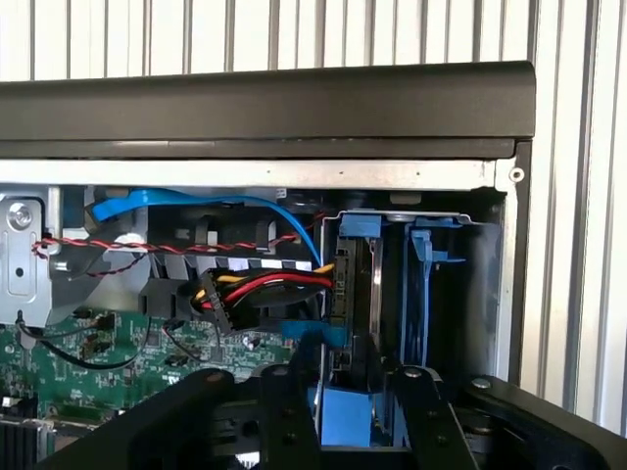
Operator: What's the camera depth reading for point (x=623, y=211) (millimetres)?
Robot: 286
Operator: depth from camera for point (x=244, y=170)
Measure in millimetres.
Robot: 153
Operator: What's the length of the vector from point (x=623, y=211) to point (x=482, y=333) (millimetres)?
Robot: 199
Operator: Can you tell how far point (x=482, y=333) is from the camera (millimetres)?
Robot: 178
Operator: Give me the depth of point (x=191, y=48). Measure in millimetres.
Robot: 342
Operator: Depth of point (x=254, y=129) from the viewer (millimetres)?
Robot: 150
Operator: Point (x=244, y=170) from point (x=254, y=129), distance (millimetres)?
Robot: 16
